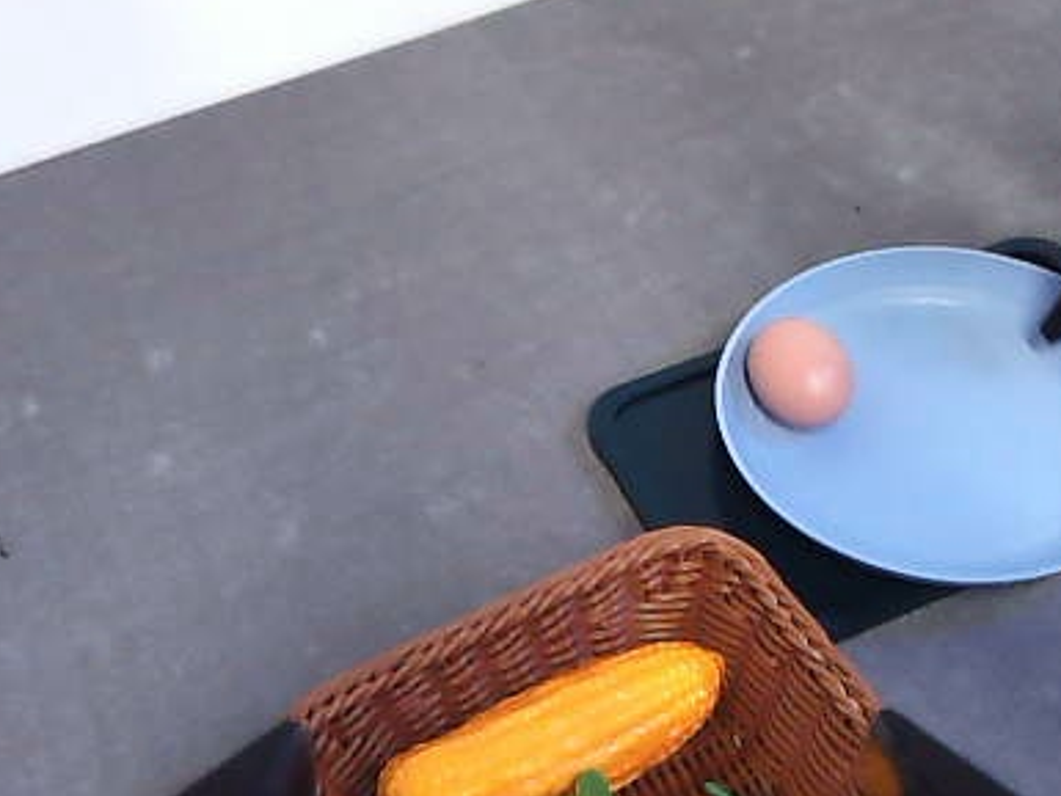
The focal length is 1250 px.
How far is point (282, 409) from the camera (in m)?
0.626
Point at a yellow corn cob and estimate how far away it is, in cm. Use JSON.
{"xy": [549, 750], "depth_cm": 43.5}
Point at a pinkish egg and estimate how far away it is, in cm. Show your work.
Position in the image: (800, 373)
Endpoints: (768, 320), (829, 424)
Size in pixels = sqrt((829 - 768)**2 + (424 - 320)**2) = 121 px
Physical size ~ 5.8 cm
Depth = focal length * physical size / size in pixels = 1250 * 5.8 / 121 = 59.9 cm
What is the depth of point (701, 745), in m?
0.485
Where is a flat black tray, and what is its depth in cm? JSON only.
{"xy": [654, 436], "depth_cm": 59.6}
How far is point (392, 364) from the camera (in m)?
0.641
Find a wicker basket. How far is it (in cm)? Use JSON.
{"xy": [519, 640], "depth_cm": 47.0}
